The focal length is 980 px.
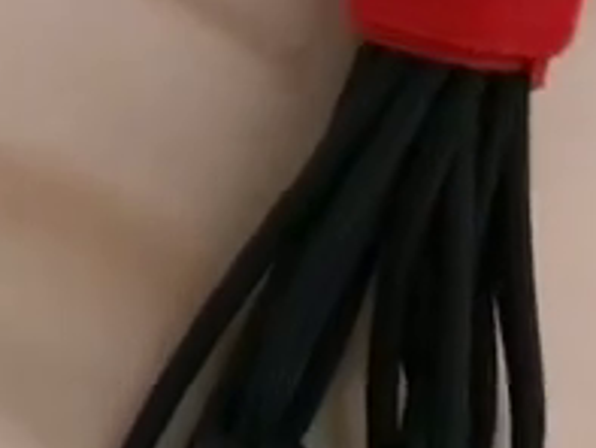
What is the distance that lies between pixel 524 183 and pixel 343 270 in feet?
0.082

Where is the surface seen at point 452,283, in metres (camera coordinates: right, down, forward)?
(0.018, 0.007, 0.119)

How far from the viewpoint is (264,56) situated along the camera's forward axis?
0.124 meters

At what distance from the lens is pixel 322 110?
0.419 ft

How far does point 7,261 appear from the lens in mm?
120

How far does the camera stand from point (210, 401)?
0.124 metres

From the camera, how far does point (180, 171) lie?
4.89 inches

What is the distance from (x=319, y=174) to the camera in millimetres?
116

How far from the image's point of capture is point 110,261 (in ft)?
0.408

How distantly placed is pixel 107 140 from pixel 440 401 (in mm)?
52

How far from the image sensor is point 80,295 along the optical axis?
0.124m

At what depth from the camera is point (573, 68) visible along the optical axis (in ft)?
0.451

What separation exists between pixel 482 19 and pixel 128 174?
0.148ft

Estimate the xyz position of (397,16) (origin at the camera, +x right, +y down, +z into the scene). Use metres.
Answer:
(0.010, -0.022, 0.109)

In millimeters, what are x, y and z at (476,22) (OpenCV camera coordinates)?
(18, -21, 108)

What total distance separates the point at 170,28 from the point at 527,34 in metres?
0.041
